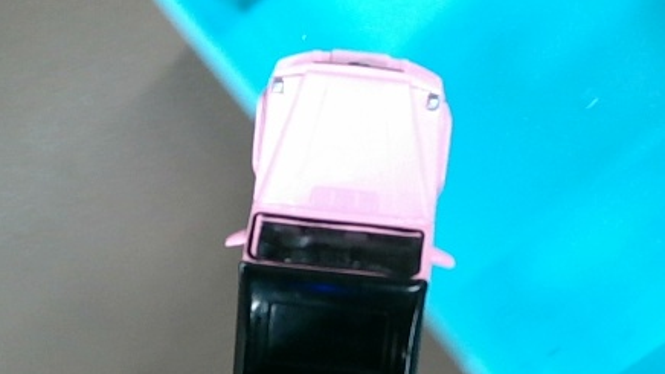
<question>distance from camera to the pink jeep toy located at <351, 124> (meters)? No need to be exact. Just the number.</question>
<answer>0.14</answer>
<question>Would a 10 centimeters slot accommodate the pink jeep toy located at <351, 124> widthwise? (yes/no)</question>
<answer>yes</answer>
